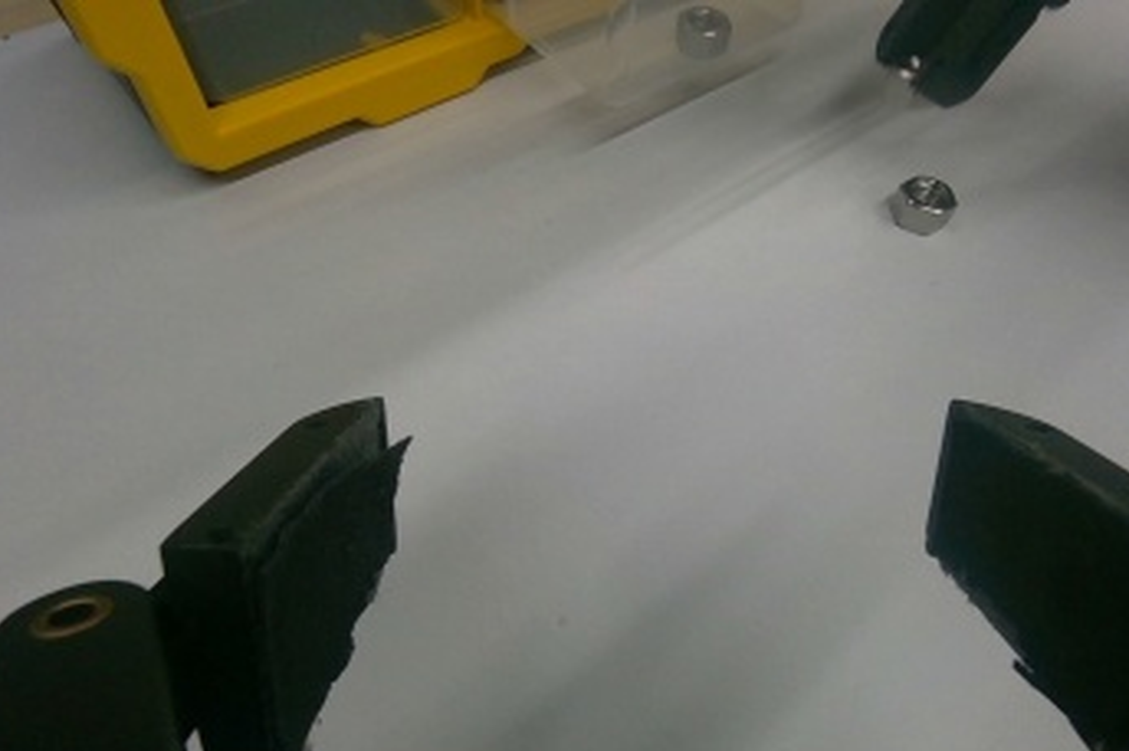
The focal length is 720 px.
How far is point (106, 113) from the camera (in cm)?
30.3
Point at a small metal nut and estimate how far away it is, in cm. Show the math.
Position in the image: (920, 201)
Edge pixels: (900, 227), (944, 183)
Apparent span = √((944 - 900)² + (227 - 183)²) = 62 px
True span ≈ 2.5 cm
Distance from the camera = focal length · true span / apparent span = 720 · 2.5 / 62 = 29.0 cm
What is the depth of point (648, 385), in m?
0.242
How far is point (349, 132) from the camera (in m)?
0.305
